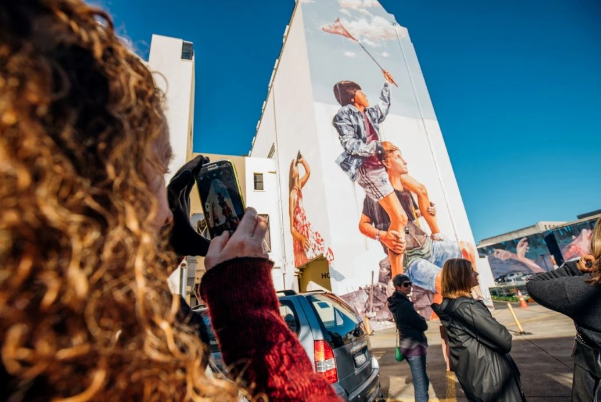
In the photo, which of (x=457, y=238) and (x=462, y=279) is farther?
(x=457, y=238)

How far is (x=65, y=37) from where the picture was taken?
49 cm

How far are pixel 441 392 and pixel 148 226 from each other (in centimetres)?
558

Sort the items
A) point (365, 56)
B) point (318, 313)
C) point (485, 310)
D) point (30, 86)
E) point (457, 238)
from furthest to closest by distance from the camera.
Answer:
point (365, 56) → point (457, 238) → point (318, 313) → point (485, 310) → point (30, 86)

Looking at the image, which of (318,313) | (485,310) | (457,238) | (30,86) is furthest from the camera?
(457,238)

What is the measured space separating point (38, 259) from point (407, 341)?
4.29 m

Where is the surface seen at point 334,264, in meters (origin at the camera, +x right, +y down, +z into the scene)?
(1.48, 2.73, 11.48)

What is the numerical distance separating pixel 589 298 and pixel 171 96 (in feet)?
33.4

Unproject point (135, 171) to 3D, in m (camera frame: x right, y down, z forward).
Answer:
(-0.35, -0.06, 0.56)

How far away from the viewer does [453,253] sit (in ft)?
44.8

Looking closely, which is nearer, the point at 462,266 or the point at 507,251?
the point at 462,266

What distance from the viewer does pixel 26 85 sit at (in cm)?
43

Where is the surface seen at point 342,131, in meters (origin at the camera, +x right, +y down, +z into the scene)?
(2.27, -3.71, 14.27)

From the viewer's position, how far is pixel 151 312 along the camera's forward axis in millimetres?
513

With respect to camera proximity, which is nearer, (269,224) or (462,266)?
(462,266)

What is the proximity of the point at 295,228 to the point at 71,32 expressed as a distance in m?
14.4

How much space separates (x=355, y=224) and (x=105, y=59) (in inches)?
489

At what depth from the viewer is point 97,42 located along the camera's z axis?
54 cm

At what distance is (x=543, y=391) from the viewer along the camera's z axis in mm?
3934

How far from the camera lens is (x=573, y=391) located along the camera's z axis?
2.25 meters

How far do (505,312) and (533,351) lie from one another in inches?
322

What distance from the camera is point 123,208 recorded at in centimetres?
52

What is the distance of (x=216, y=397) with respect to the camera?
0.57 m
